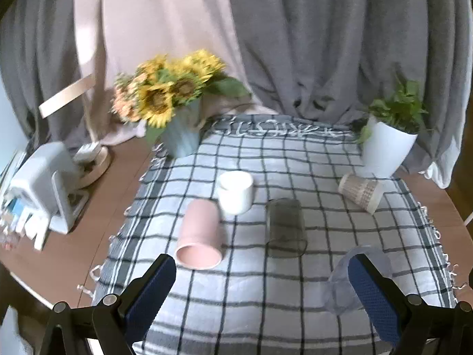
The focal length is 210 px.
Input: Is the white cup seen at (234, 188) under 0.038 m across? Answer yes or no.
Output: No.
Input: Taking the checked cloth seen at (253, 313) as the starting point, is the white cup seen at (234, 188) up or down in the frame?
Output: up
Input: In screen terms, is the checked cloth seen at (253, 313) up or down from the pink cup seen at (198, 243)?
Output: down
